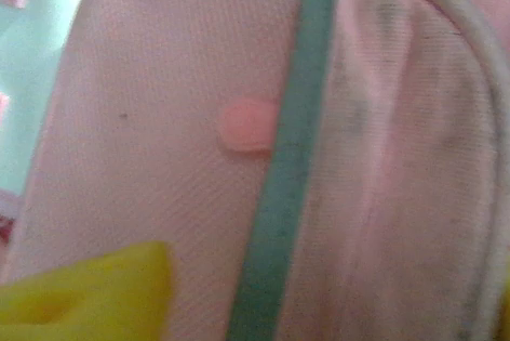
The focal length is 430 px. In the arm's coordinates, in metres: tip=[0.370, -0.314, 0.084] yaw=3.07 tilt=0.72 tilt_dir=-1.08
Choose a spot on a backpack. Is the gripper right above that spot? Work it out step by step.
Backpack: at (338, 76)
Where the gripper would land: (315, 266)
Gap right in the picture ≈ 0.008 m
Gap up in the picture ≈ 0.041 m
Picture right, in the arm's axes = (cos(yaw), sin(yaw)) = (cos(3.07), sin(3.07)) = (-0.997, 0.072)
Picture up, in the arm's axes = (-sin(yaw), cos(yaw)) = (-0.072, -0.997)
Move = gap right × picture right + gap up × picture up = 0.008 × (-0.997, 0.072) + 0.041 × (-0.072, -0.997) = (-0.011, -0.040) m
New position = tip + move = (0.370, -0.314) + (-0.011, -0.040) = (0.359, -0.354) m
Distance to move = √((-0.011)² + (-0.040)²) = 0.041 m
Lined up (within 0.02 m)? 0.041 ≥ 0.02, so no
